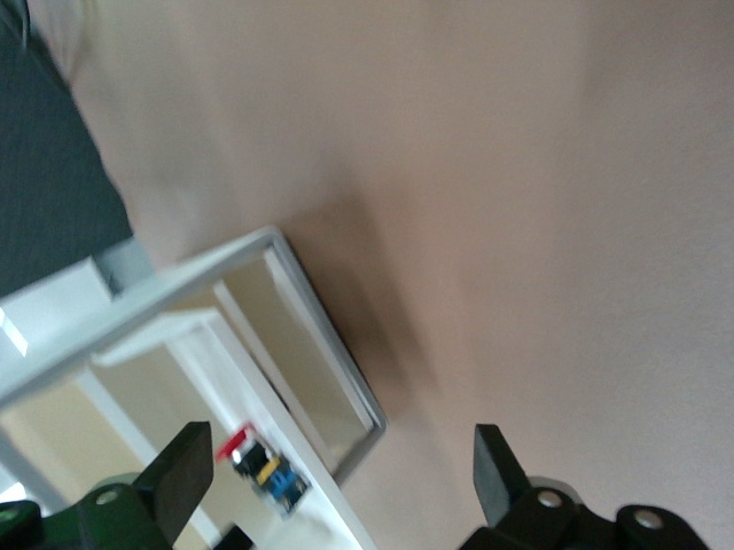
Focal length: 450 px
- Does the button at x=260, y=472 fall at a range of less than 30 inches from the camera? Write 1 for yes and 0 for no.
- 1
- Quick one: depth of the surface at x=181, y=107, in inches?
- 19 inches
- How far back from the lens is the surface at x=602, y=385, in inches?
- 12 inches
